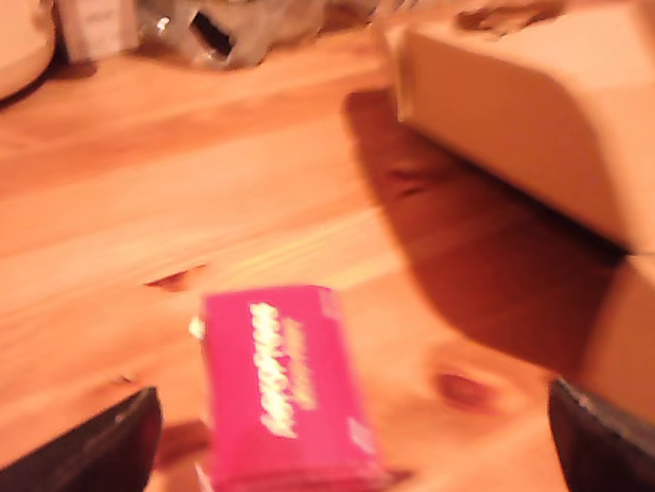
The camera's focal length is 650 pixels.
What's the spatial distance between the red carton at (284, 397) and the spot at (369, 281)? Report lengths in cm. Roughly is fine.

14 cm

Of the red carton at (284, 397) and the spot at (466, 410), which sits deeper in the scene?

the spot at (466, 410)

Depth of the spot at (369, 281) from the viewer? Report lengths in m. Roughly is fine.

0.29 m

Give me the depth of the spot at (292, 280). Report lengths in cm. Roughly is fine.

29 cm

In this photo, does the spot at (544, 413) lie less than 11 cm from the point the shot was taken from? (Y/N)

N

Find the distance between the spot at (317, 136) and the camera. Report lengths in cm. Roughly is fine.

38 cm

